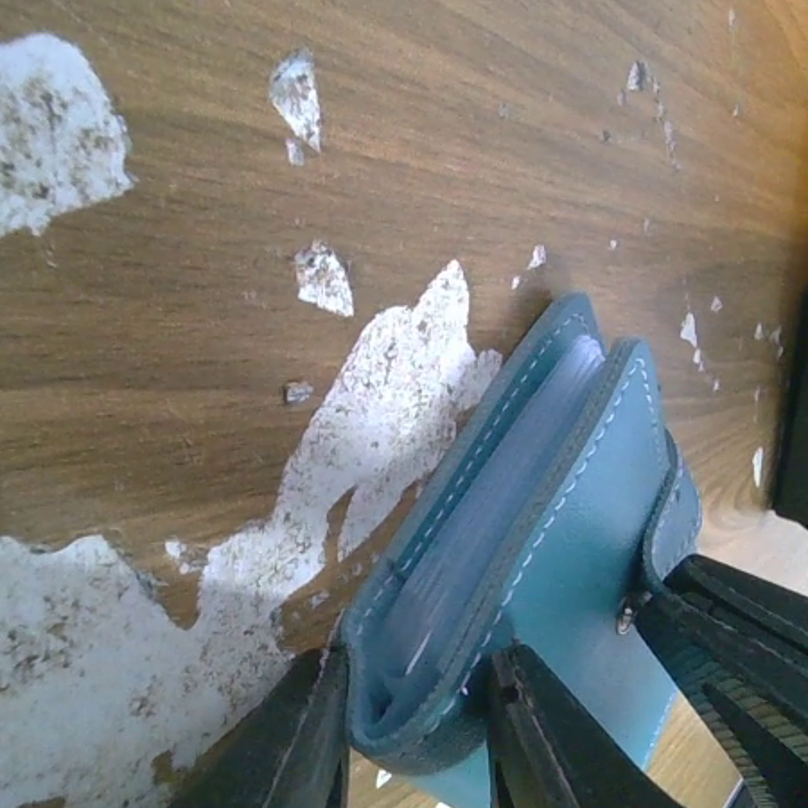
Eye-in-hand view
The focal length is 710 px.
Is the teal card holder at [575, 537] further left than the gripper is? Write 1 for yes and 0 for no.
0
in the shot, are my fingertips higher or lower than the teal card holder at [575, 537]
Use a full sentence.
In the shot, the fingertips appear lower than the teal card holder at [575, 537].
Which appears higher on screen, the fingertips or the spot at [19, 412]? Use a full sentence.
The spot at [19, 412] is higher in the picture.
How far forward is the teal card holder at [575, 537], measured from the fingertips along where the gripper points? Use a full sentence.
Along where the gripper points, the separation between its tips and the teal card holder at [575, 537] is 0.014 m.
